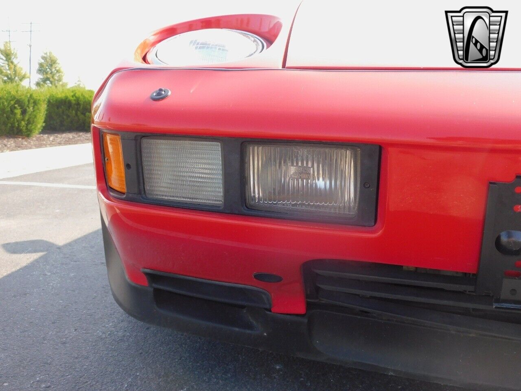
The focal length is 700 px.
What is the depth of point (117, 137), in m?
0.975
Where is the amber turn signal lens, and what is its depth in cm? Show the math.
Pixel: (114, 162)
Endpoints: (109, 133), (118, 191)
Span in the image = √((118 − 109)² + (191 − 133)²) = 59 px
Real span ≈ 8.3 cm
Distance from the camera = focal length × real span / span in the image = 700 × 8.3 / 59 = 98.5 cm
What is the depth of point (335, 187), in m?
0.900
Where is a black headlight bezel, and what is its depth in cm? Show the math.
Pixel: (239, 180)
Endpoints: (100, 141), (377, 191)
Span in the image = √((377 − 100)² + (191 − 141)²) = 281 px
Real span ≈ 36.6 cm
Distance from the camera = focal length × real span / span in the image = 700 × 36.6 / 281 = 91.2 cm
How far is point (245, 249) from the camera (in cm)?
93.4
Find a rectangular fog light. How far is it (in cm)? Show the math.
Pixel: (303, 178)
Endpoints: (246, 174), (358, 182)
Span in the image = √((358 − 246)² + (182 − 174)²) = 112 px
Real span ≈ 14.5 cm
Distance from the camera = focal length × real span / span in the image = 700 × 14.5 / 112 = 90.6 cm
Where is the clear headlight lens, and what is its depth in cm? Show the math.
Pixel: (206, 47)
Endpoints: (147, 55), (264, 42)
Span in the image = √((264 − 147)² + (55 − 42)²) = 118 px
Real span ≈ 17.6 cm
Distance from the camera = focal length × real span / span in the image = 700 × 17.6 / 118 = 104.4 cm
